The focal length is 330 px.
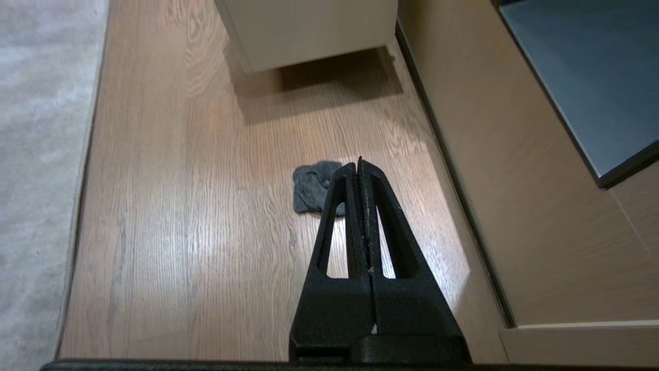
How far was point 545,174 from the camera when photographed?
0.44 meters

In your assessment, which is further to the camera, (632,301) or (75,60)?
(75,60)

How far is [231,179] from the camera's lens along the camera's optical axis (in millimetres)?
811

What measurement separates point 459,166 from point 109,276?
807 millimetres

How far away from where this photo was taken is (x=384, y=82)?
902 mm

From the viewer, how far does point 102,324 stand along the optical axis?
0.69m

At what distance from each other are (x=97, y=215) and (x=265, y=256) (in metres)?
0.44

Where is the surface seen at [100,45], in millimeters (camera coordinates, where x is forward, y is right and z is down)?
(1044, -716, -434)

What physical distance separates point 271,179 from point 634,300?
26.12 inches

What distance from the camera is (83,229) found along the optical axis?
0.79m

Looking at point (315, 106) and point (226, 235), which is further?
point (315, 106)

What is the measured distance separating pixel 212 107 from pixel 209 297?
1.635ft

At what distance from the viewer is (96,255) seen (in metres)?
0.76

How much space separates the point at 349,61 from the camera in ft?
3.09

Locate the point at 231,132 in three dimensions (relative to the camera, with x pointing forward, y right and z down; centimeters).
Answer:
(86.8, -25.0, -13.1)

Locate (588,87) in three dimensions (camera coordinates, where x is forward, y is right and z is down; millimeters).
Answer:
(401, 321, -117)

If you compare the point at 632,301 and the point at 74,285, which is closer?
the point at 632,301

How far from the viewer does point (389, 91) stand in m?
0.89

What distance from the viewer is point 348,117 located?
0.86 meters

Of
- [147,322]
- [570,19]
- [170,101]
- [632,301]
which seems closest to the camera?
[632,301]

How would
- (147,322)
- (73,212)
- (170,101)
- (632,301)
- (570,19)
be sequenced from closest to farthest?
(632,301), (570,19), (147,322), (73,212), (170,101)

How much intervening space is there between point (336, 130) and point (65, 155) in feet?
2.35

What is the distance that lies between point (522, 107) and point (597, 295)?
25.4 cm
